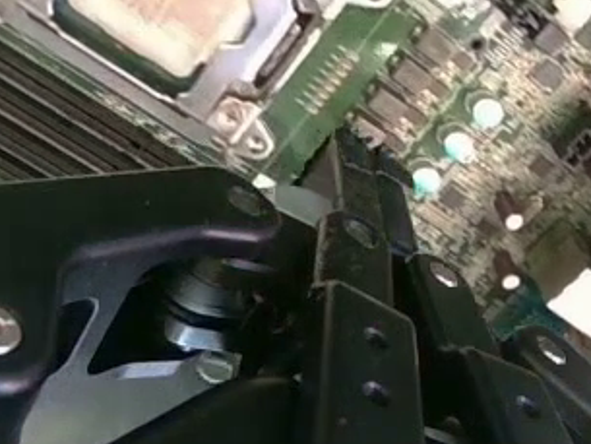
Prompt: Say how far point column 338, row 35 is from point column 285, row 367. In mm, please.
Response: Approximately 135 mm.

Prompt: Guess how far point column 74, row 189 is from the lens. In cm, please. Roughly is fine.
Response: Approximately 9 cm.

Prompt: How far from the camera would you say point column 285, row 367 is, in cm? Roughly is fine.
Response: Approximately 10 cm.

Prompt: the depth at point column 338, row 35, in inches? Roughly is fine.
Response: Approximately 8 in.

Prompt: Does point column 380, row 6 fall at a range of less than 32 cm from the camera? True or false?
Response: True.

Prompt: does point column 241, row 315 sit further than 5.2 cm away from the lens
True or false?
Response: True.

